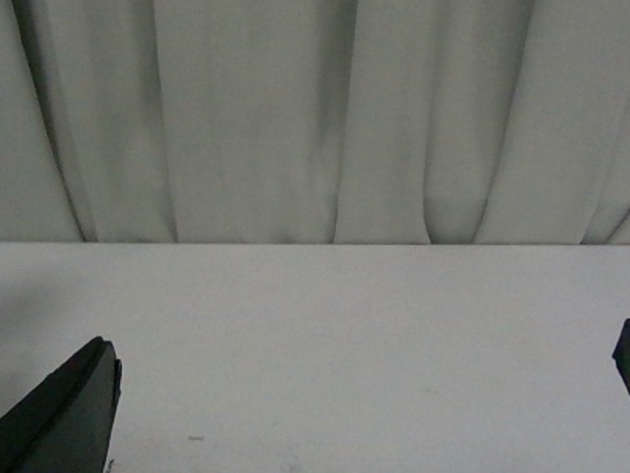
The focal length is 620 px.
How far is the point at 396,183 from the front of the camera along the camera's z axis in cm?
52.1

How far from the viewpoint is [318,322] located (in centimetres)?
49.5

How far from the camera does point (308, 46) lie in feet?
1.472

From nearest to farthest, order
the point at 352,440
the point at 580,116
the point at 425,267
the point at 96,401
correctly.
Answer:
the point at 96,401
the point at 352,440
the point at 580,116
the point at 425,267

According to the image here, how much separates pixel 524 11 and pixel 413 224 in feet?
0.653

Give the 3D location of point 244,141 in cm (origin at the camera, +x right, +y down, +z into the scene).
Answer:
(-5.7, -7.7, 49.9)

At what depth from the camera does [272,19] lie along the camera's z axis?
435 mm

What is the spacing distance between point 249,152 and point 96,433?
42.8 centimetres

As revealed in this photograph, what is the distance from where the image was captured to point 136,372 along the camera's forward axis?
0.450 meters

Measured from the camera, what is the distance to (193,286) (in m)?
0.531

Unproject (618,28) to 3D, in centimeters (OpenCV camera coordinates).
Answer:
(20.7, -14.3, 42.4)

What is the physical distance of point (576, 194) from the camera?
1.737 feet

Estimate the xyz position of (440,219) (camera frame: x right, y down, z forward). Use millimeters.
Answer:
(112, -16, 563)

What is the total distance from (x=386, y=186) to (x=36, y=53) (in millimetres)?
300

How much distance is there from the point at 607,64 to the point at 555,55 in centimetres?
3.8

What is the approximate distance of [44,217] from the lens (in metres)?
0.566

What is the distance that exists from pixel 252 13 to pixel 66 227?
11.05 inches

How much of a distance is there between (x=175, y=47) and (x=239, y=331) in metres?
0.220

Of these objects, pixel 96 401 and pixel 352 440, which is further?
pixel 352 440

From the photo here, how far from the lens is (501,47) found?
0.461 metres

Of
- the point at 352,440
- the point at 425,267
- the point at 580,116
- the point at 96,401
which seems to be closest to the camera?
the point at 96,401

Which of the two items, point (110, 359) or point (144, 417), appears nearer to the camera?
point (110, 359)
